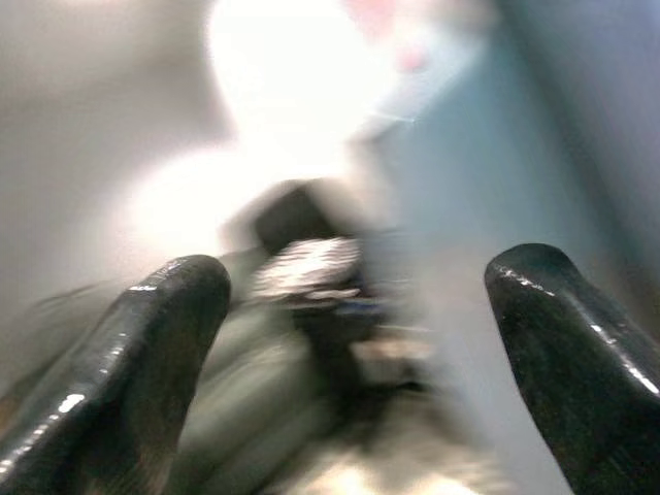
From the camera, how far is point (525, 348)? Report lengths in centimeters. 8.2 centimeters
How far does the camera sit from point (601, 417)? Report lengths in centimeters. 6.2 centimeters
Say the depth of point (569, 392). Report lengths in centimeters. 6.8 centimeters
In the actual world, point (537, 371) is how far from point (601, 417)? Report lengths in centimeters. 1.6 centimeters
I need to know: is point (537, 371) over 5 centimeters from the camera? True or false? true
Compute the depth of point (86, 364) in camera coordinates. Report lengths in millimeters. 60 millimeters
